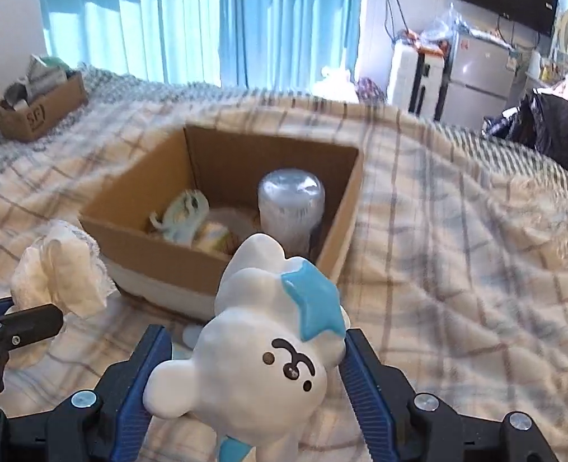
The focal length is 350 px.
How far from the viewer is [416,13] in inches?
68.91

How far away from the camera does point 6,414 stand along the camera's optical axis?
185 millimetres

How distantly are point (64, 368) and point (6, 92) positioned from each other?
70.2cm

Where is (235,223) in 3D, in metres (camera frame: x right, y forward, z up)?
(-0.050, 0.359, 0.008)

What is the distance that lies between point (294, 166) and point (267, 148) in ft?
0.119

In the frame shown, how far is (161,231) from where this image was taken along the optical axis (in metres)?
0.355

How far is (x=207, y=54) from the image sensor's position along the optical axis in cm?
201.6

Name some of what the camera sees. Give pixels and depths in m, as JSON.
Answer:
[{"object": "small fridge", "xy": [477, 83], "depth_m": 1.622}, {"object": "white cloud-shaped toy", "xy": [256, 360], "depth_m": 0.087}, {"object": "smaller cardboard box", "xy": [40, 107], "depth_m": 0.599}, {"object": "checked blanket", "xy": [451, 304], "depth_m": 0.286}]

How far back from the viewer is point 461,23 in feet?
5.118

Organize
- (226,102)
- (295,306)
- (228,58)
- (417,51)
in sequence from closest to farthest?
(295,306) → (226,102) → (417,51) → (228,58)

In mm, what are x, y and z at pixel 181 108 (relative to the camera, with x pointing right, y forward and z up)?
(-203, 647, 250)

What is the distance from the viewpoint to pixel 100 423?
62mm

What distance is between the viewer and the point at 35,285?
152mm

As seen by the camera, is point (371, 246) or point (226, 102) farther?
point (226, 102)

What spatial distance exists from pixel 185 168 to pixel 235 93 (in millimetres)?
356

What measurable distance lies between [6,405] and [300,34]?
2.476m

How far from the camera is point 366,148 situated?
20.88 inches
